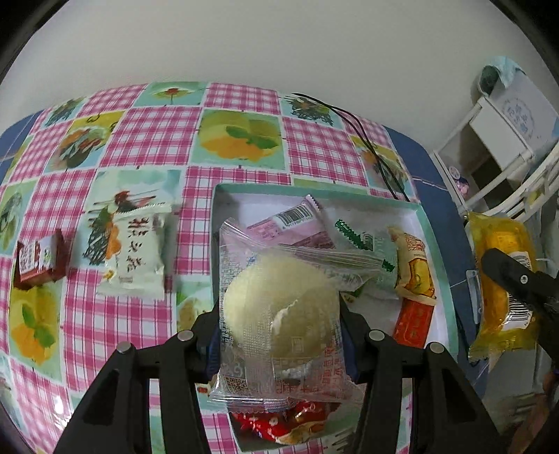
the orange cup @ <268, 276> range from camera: not in view
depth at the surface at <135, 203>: 0.184 metres
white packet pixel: <134, 252>
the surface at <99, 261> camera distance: 0.149 metres
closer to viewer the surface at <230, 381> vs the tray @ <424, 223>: the surface at <230, 381>
